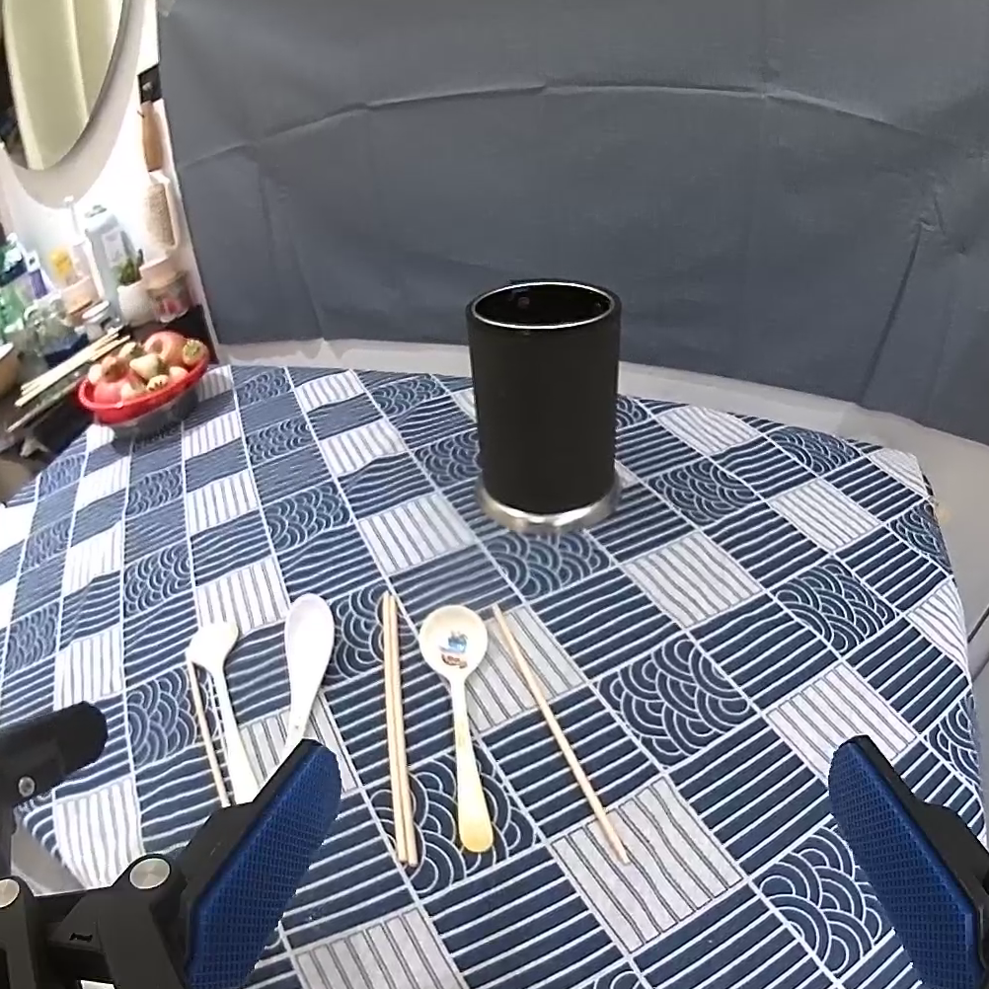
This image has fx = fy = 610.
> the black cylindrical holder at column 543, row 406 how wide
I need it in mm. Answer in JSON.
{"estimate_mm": 100}
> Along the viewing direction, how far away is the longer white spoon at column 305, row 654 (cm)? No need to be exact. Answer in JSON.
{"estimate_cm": 36}
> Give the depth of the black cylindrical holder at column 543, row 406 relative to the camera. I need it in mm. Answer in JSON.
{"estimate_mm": 392}
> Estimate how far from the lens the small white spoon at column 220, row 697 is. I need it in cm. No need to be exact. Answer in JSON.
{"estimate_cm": 34}
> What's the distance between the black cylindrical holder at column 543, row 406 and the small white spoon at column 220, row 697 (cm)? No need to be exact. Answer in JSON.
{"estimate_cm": 29}
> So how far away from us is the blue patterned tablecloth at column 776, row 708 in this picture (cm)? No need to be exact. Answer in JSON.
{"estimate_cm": 35}
